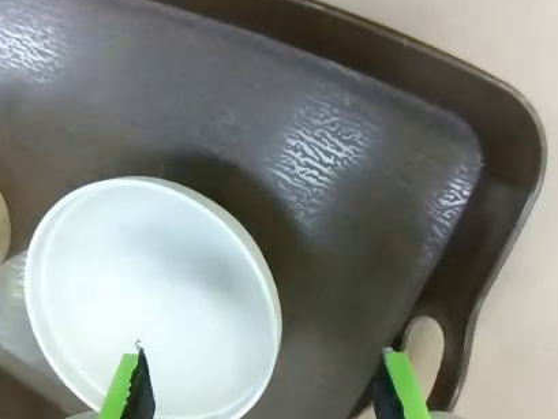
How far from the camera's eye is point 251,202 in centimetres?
22.6

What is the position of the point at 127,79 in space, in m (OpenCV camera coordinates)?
(-0.072, -0.063, 0.225)

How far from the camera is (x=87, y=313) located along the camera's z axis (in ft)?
0.698

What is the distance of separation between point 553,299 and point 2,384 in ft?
1.098

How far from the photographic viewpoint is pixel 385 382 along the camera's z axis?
0.131 m

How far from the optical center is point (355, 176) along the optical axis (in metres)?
0.213

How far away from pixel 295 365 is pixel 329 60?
146mm

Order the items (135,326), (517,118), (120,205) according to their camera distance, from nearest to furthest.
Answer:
(517,118)
(120,205)
(135,326)

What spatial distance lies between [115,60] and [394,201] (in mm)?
147

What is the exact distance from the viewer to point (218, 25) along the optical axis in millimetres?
210

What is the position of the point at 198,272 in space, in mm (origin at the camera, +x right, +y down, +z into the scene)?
(-34, 27, 208)

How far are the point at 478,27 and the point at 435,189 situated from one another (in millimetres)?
72

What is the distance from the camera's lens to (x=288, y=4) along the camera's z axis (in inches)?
7.06

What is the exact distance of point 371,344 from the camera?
0.228m

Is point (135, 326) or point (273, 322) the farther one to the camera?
point (135, 326)

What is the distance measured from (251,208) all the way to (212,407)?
0.297ft

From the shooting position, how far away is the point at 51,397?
28.5cm

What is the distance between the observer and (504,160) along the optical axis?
18.6 cm

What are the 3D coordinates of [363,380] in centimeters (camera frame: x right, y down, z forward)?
(4.3, 8.4, 23.3)

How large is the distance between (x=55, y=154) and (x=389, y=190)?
17.0 centimetres

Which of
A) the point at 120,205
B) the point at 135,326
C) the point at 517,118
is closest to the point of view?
the point at 517,118

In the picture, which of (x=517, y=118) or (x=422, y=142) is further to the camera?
(x=422, y=142)

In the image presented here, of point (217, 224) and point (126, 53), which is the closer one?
point (217, 224)
